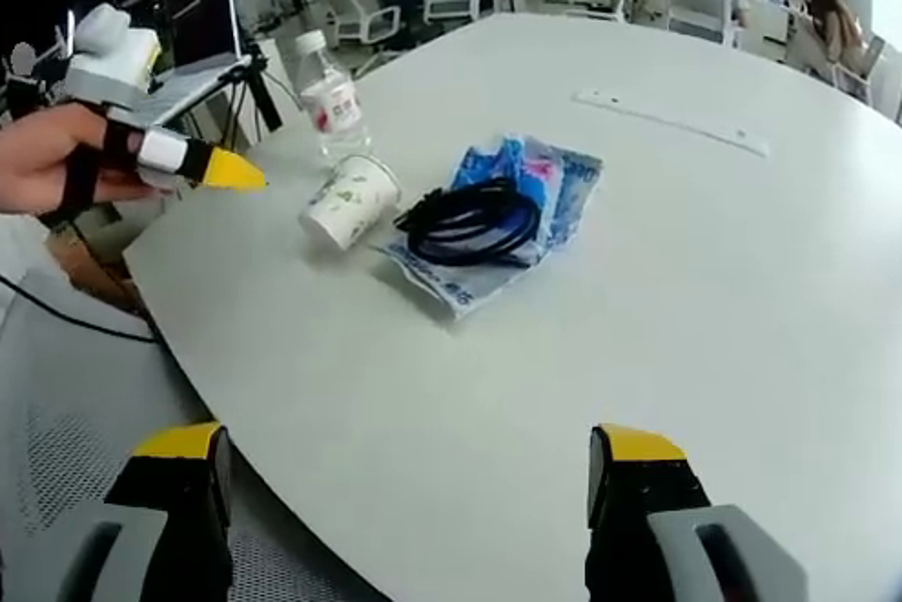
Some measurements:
<question>Can the camera see the cup right now? Answer yes or no.</question>
<answer>yes</answer>
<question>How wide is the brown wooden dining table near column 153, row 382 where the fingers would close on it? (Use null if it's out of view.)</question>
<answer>null</answer>
